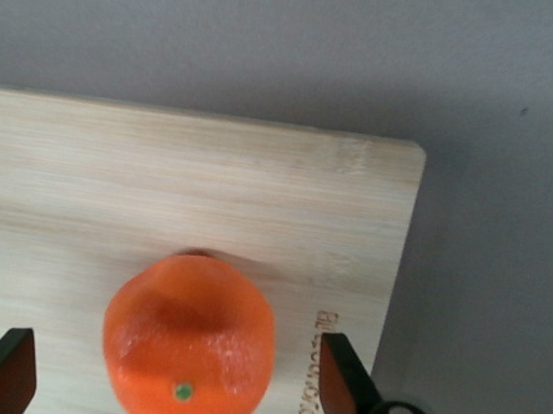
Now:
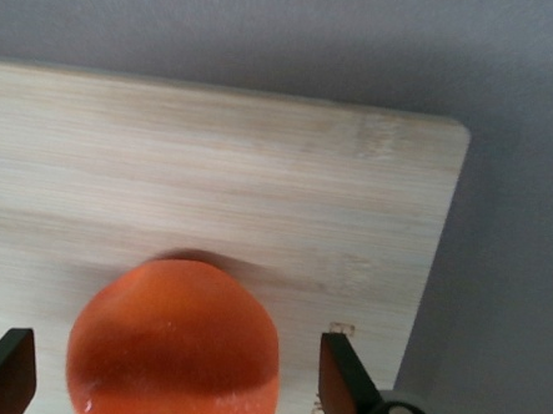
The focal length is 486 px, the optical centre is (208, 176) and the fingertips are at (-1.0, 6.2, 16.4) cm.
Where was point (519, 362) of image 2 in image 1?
[478, 348]
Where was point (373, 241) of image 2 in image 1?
[352, 241]
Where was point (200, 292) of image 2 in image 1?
[210, 279]
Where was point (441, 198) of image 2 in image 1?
[405, 206]
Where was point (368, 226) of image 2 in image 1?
[347, 229]
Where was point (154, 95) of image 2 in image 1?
[174, 122]
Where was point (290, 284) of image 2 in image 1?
[284, 278]
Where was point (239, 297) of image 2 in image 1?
[241, 284]
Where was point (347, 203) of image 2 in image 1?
[330, 210]
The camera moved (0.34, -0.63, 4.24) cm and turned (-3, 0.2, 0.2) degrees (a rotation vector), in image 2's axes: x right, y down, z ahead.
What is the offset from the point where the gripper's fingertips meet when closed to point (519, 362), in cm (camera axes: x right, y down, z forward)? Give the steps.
Match in image 1: (478, 348)
Lens distortion: small
Corrected for the turn = (478, 348) rotated by (3, -0.2, -0.2) degrees = (472, 319)
Shift in x = 472 − 519 = -47 px
Pixels from centre = 472 − 208 = 264 px
Depth = (focal length × move right − pixels from centre × move ahead) ÷ shift = (486 × 0.34 − 264 × 4.24) ÷ (-47) = (165.24 − 1119.36) ÷ (-47) = -954.12 ÷ (-47) = 20.3 cm
Right of the camera ≈ 13.2 cm
Down from the camera ≈ 7.9 cm
Offset = (right, down, depth) − fingertips = (13.2, 7.9, 20.3) − (-1.0, 6.2, 16.4) = (14.2, 1.7, 3.9) cm
Between the fingers? no
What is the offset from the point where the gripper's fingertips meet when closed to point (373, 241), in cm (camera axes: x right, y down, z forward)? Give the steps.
Match in image 1: (352, 241)
Lens distortion: small
Corrected for the turn = (352, 241) rotated by (3, -0.2, -0.2) degrees = (350, 215)
Shift in y = 215 − 241 = -26 px
Pixels from centre = 215 − 176 = 39 px
Depth = (focal length × move down − pixels from centre × move ahead) ÷ shift = (486 × (-0.63) − 39 × 4.24) ÷ (-26) = (-306.18 − 165.36) ÷ (-26) = -471.54 ÷ (-26) = 18.1 cm
Right of the camera = (x − centre x) × depth ÷ focal length = (373 − 208) × 18.1 ÷ 486 = 6.1 cm
Down from the camera = (y − centre y) × depth ÷ focal length = (241 − 176) × 18.1 ÷ 486 = 2.4 cm
Offset = (right, down, depth) − fingertips = (6.1, 2.4, 18.1) − (-1.0, 6.2, 16.4) = (7.1, -3.8, 1.7) cm
Between the fingers? no
